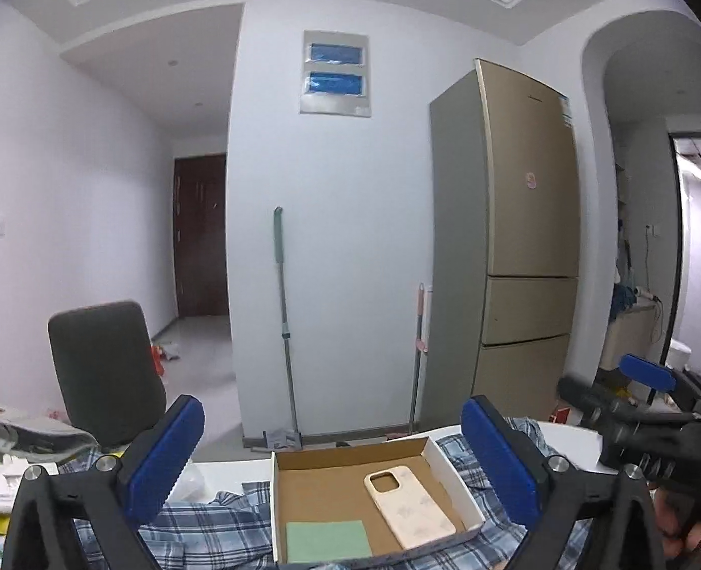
What's the z-distance of point [195, 500] from the camera?
A: 29.7 centimetres
B: 46.0 centimetres
C: 110.7 centimetres
D: 71.4 centimetres

A: 29.7 centimetres

Estimate the distance from the camera to point [460, 80].
A: 99.2 centimetres
B: 57.4 centimetres

A: 99.2 centimetres

how far away is point [353, 352] from the camera in this shot
A: 224.0 centimetres
B: 144.3 centimetres

B: 144.3 centimetres

How far back from the lens is point [546, 176]?
A: 95.4 centimetres
B: 208.0 centimetres
C: 453.4 centimetres

A: 95.4 centimetres

Give me the direct distance from point [356, 190] to point [546, 176].
A: 56.8 centimetres
B: 39.7 centimetres
C: 81.3 centimetres

C: 81.3 centimetres

What's the range from the camera to point [125, 228]?
A: 226.7 centimetres
B: 424.1 centimetres

A: 226.7 centimetres

90 centimetres: is point [356, 190] farther than that from the camera?
A: Yes
B: No

A: Yes

